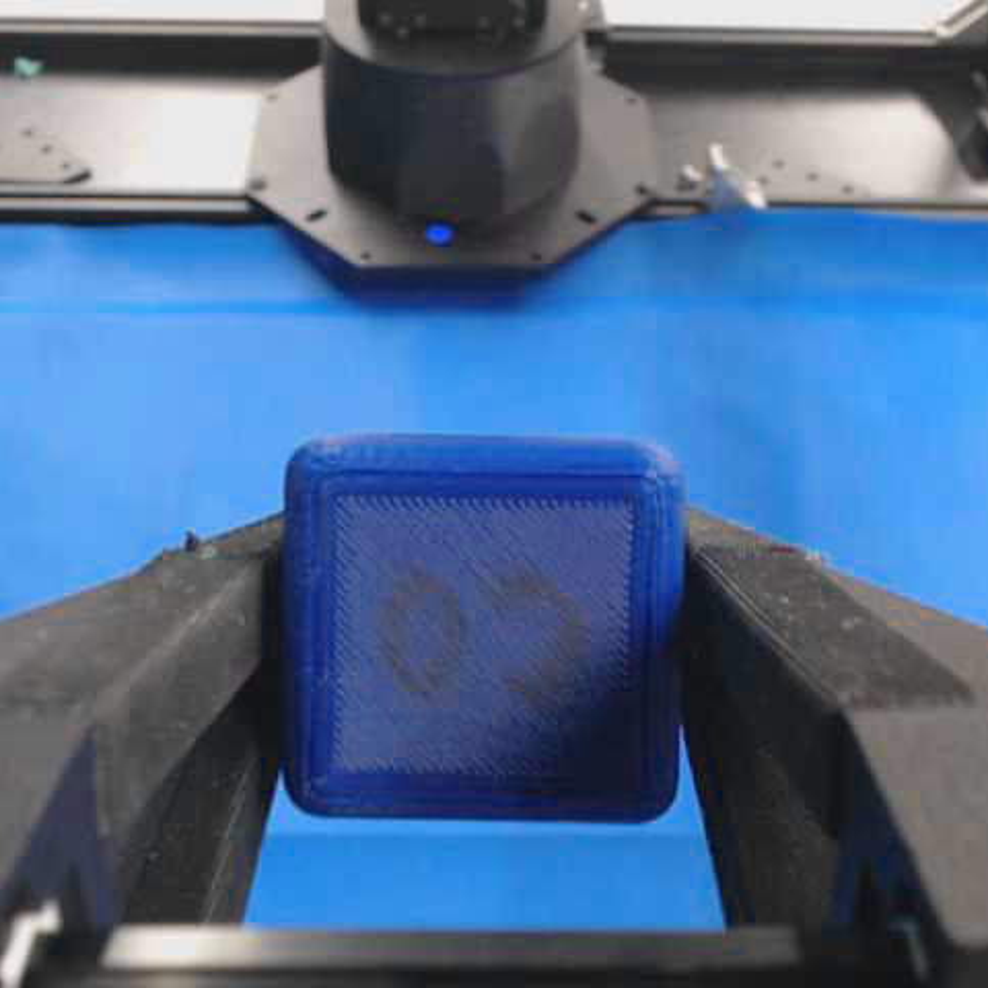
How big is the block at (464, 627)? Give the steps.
True span ~ 4.1 cm
Edges: (283, 624), (676, 631)
Span in the image = sqrt((676 - 283)**2 + (631 - 624)**2) = 393 px
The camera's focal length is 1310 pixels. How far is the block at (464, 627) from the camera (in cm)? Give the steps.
Distance from the camera = focal length * true span / span in the image = 1310 * 4.1 / 393 = 13.7 cm
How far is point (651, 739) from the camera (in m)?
0.136
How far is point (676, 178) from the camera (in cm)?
68.1
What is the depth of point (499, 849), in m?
0.433
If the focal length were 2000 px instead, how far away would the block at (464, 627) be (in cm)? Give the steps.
Distance from the camera = focal length * true span / span in the image = 2000 * 4.1 / 393 = 20.9 cm
